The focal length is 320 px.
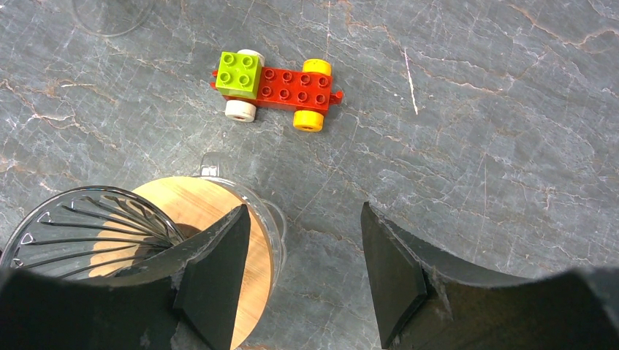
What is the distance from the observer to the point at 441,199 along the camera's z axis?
297mm

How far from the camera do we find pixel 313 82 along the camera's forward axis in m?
0.280

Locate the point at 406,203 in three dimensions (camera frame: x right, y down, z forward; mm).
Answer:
(92, 27, 297)

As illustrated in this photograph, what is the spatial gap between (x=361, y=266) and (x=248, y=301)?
0.131m

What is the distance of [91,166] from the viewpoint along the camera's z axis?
0.303m

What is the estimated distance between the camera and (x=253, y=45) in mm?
314

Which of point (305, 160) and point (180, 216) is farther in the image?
point (305, 160)

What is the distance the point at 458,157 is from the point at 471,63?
9.6cm

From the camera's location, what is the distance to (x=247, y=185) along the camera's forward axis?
30.0 centimetres

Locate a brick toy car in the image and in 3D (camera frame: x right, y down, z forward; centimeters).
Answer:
[274, 88], at (-3.1, -7.7, 28.0)

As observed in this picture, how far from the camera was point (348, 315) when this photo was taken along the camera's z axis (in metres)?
0.287

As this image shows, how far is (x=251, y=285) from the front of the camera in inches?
7.58

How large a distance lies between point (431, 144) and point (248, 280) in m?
0.212

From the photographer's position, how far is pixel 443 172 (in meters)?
0.300

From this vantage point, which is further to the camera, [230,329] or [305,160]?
[305,160]

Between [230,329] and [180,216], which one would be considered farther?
[180,216]

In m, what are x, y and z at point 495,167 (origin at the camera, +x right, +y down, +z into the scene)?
(0.178, -0.007, 0.300)

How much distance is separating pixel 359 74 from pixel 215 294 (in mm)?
266
